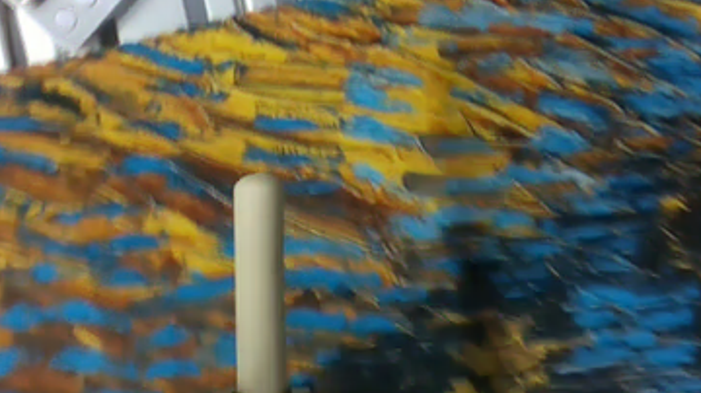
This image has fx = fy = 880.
What's the 3D distance point [361, 170] to point [700, 131]?
a. 29.3 centimetres
b. 14.6 centimetres
b. 14.6 centimetres
Tell me how far into the scene point [361, 170] sits, measured from the camera.
a. 37.5 centimetres
b. 75.7 centimetres
c. 152.8 centimetres
a. 37.5 centimetres
How far does point [320, 294] lie from the point of view of this shot?
a. 37.7 centimetres
b. 12.0 centimetres
c. 21.2 centimetres
a. 37.7 centimetres
